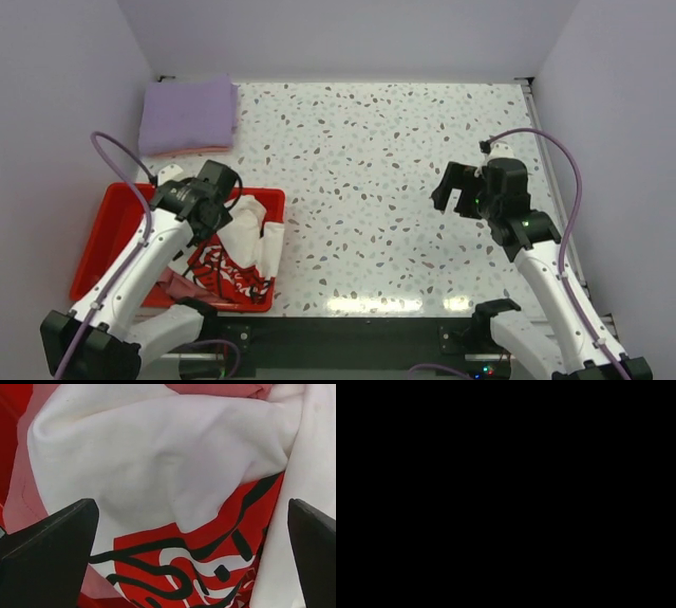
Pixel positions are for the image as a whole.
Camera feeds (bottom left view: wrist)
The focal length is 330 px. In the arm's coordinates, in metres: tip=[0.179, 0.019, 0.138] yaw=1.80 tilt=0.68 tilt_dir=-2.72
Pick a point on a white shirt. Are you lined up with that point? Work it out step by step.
White shirt: at (187, 432)
Spot straight below the gripper: (197, 494)
Offset right in the picture ~ -0.004 m
Offset up in the picture ~ 0.031 m
Picture right, in the arm's axes = (cos(yaw), sin(yaw)) = (cos(1.80), sin(1.80)) = (-0.227, 0.974)
Picture up, in the arm's axes = (-sin(yaw), cos(yaw)) = (-0.974, -0.227)
Move = offset right * picture right + offset up * picture up = -0.004 * (-0.227, 0.974) + 0.031 * (-0.974, -0.227) = (-0.029, -0.011) m
Goal = tip + move = (0.179, 0.019) + (-0.029, -0.011) = (0.150, 0.008) m
Length of the move = sqrt((-0.029)**2 + (-0.011)**2) = 0.031 m
Lined up (within 0.02 m)? 0.031 >= 0.02, so no
